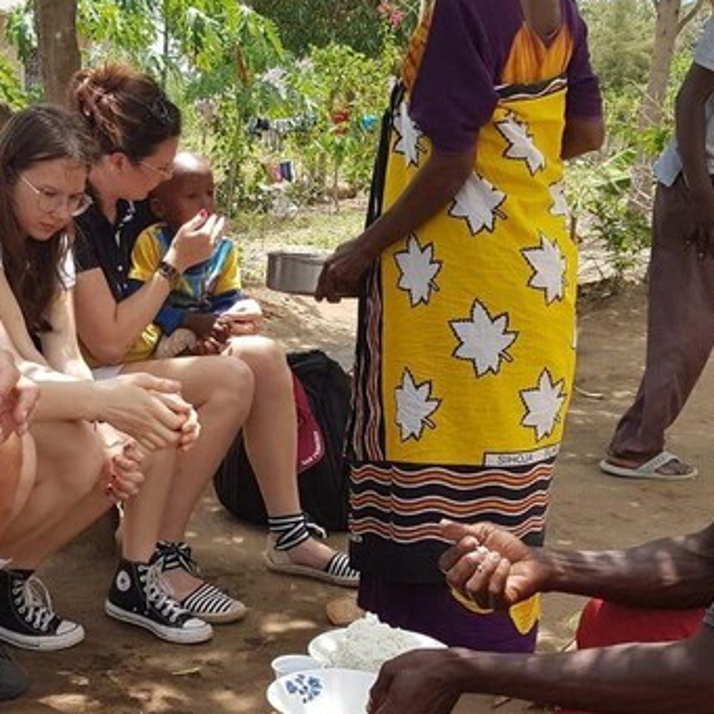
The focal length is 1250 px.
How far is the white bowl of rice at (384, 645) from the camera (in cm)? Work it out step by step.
Edge pixels: (307, 650), (445, 645)
Actual size ≈ 27.4 cm
Size in pixels = √((445 − 307)² + (650 − 645)²) = 138 px
Depth = focal length × actual size ÷ size in pixels = 1250 × 27.4 ÷ 138 = 248.2 cm
